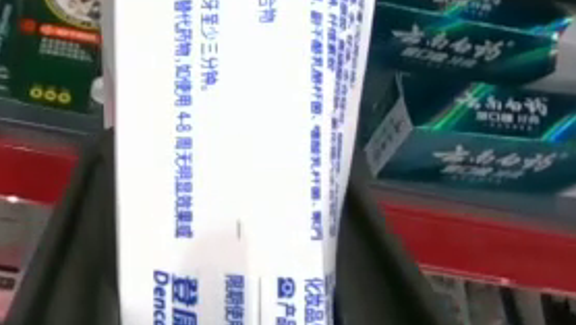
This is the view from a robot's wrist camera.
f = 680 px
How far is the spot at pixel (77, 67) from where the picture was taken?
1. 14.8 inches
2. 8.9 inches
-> 1
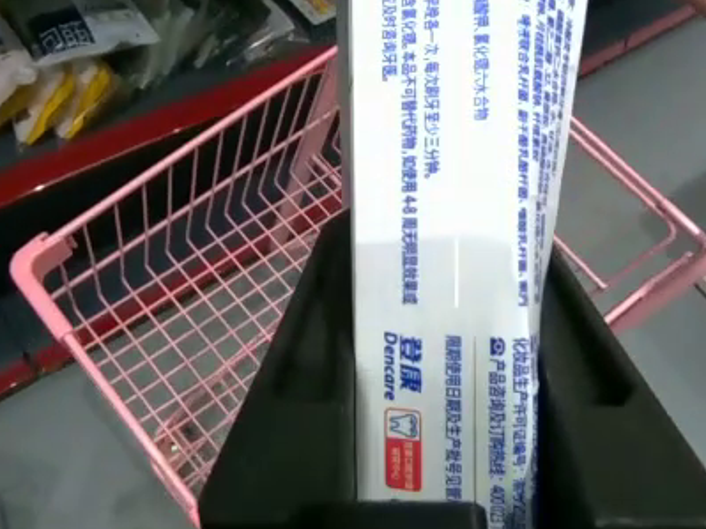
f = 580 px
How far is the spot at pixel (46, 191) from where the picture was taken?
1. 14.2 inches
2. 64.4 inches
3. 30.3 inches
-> 3
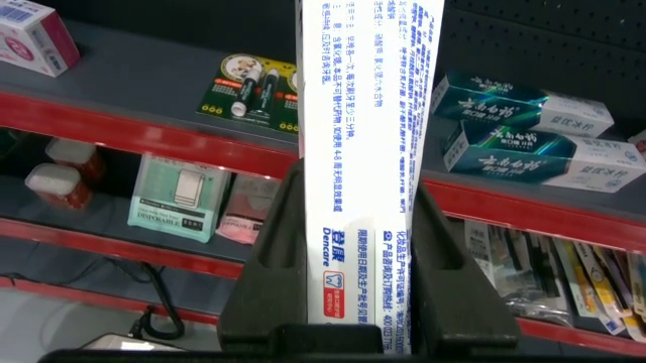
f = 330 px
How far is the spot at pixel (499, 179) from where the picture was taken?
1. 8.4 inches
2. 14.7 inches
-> 2
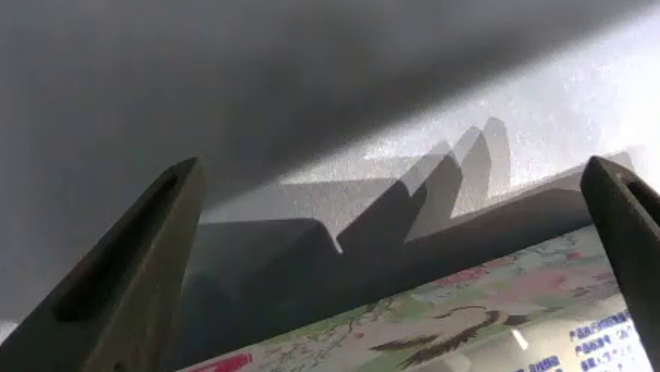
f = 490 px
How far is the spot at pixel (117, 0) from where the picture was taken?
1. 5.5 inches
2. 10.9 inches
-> 1
